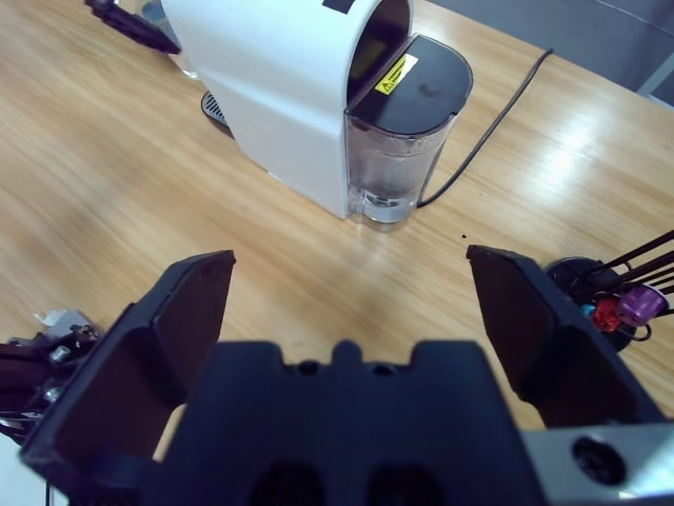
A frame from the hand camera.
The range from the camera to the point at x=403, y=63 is 0.25 m.
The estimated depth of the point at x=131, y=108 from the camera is 0.45 m.
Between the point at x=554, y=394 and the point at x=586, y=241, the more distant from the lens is the point at x=586, y=241.
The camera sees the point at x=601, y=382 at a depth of 0.06 m.
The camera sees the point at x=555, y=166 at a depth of 0.41 m.
